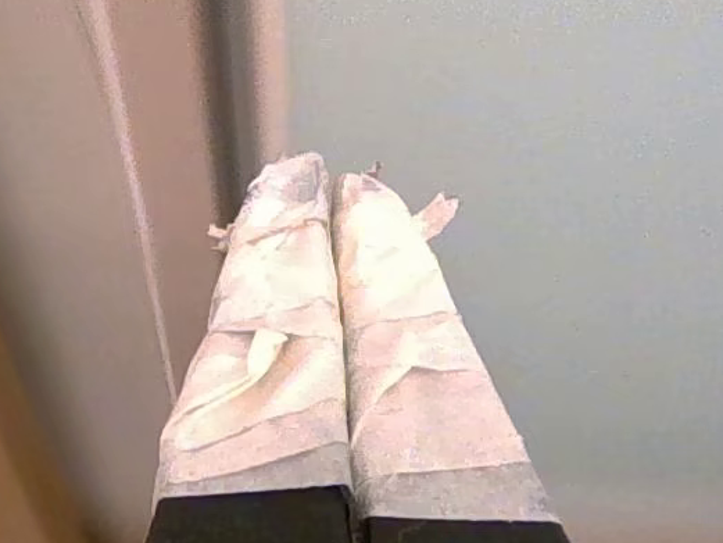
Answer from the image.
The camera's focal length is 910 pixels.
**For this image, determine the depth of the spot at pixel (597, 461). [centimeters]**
82.8 cm

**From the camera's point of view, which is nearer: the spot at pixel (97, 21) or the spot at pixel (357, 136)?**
the spot at pixel (97, 21)

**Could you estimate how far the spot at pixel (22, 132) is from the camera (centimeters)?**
51.6 cm

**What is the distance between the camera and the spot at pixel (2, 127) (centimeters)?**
51.3 cm

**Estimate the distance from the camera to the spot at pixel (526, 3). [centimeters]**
49.7 cm

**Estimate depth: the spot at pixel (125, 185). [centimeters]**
54.8 cm

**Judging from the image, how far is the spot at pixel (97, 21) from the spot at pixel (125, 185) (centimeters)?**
11.7 cm

